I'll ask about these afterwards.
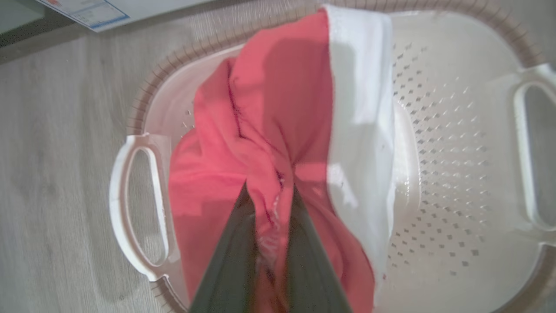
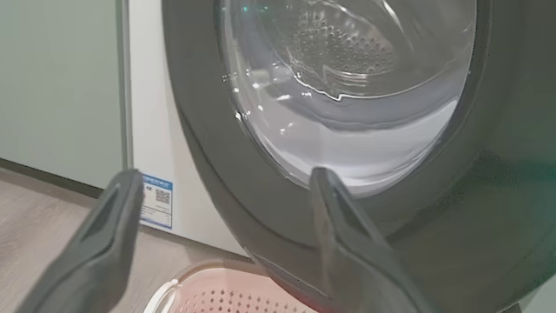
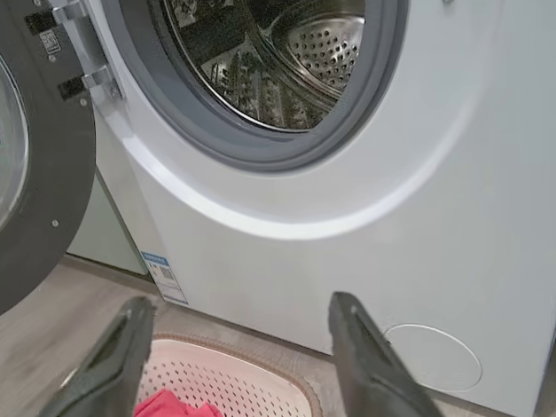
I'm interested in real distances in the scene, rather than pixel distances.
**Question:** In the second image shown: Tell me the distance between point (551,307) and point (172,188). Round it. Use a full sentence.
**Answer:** Going straight from point (551,307) to point (172,188) covers 60 cm.

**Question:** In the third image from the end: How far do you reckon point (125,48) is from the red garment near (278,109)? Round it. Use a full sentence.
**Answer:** Point (125,48) and the red garment near (278,109) are 43 cm apart.

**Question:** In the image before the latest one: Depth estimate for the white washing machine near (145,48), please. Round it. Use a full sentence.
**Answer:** Seen from the camera, the white washing machine near (145,48) lies at a depth of 58 cm.

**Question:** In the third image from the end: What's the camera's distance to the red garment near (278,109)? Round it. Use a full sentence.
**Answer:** By my estimate, the red garment near (278,109) is 9 cm from the camera.

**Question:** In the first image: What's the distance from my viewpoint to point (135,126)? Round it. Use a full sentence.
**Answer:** In camera coordinates, point (135,126) has a depth of 18 cm.

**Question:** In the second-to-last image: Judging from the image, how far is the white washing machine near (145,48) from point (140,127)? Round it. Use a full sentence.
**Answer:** distance from the white washing machine near (145,48) to point (140,127) is roughly 14 cm

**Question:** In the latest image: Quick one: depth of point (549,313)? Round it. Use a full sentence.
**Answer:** Point (549,313) sits 40 cm from the camera.

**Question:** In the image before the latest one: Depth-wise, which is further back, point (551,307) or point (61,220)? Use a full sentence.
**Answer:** Between point (551,307) and point (61,220), the greater distance from the camera belongs to point (61,220).

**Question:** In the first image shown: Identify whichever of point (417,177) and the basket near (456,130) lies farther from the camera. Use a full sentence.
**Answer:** Out of point (417,177) and the basket near (456,130), the one further from the camera is point (417,177).

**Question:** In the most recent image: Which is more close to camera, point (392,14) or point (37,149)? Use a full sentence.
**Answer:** For point (392,14) versus point (37,149), closer to the camera is point (392,14).

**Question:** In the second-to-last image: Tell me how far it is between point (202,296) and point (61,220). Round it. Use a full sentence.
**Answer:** A string stretched from point (202,296) to point (61,220) would measure 39 cm.

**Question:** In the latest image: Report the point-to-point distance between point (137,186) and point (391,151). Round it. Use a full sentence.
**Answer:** The segment joining point (137,186) and point (391,151) has a length of 38 cm.

